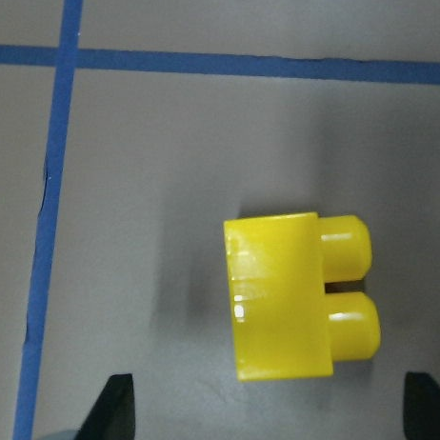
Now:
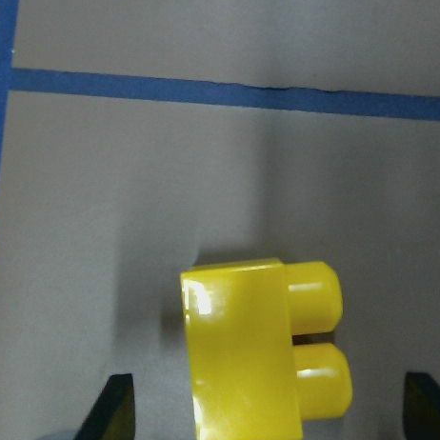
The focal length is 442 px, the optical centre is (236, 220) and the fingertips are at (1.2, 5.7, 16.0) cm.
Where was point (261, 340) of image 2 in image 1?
[296, 284]
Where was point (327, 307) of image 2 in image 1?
[357, 256]
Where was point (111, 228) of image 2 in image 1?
[162, 189]
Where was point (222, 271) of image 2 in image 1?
[261, 220]
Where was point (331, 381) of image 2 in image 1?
[361, 325]
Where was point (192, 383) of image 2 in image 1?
[233, 323]
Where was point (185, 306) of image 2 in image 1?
[227, 252]
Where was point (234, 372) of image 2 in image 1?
[271, 314]
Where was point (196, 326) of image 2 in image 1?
[237, 271]
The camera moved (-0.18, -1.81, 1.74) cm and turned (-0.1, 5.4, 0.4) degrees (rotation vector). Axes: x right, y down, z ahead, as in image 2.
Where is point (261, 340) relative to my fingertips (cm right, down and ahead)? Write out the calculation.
Match in image 1: (296, 284)
Lens distortion: small
Without the rotation = (296, 284) rotated by (0.1, -5.4, -0.4) degrees = (254, 282)
Shift in y = 282 - 340 = -58 px
Pixels from centre = 282 - 220 = 62 px
Depth = (focal length × move down - pixels from centre × move ahead) / shift = (442 × (-1.81) - 62 × 1.74) / (-58) = (-800.02 - 107.88) / (-58) = -907.9 / (-58) = 15.7 cm
Right of the camera = (x - centre x) × depth / focal length = (261 - 236) × 15.7 / 442 = 0.9 cm
Down from the camera = (y - centre y) × depth / focal length = (340 - 220) × 15.7 / 442 = 4.3 cm
Offset = (right, down, depth) - fingertips = (0.9, 4.3, 15.7) - (1.2, 5.7, 16.0) = (-0.3, -1.4, -0.3) cm
Between the fingers? maybe
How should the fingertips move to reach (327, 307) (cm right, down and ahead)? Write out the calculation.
Match in image 1: (357, 256)
Lens distortion: small
Without the rotation = (357, 256) rotated by (0.1, -5.4, -0.4) degrees = (313, 254)
Shift in y = 254 - 307 = -53 px
Pixels from centre = 254 - 220 = 34 px
Depth = (focal length × move down - pixels from centre × move ahead) / shift = (442 × (-1.81) - 34 × 1.74) / (-53) = (-800.02 - 59.16) / (-53) = -859.18 / (-53) = 16.2 cm
Right of the camera = (x - centre x) × depth / focal length = (327 - 236) × 16.2 / 442 = 3.3 cm
Down from the camera = (y - centre y) × depth / focal length = (307 - 220) × 16.2 / 442 = 3.2 cm
Offset = (right, down, depth) - fingertips = (3.3, 3.2, 16.2) - (1.2, 5.7, 16.0) = (2.1, -2.5, 0.2) cm
Between the fingers? no
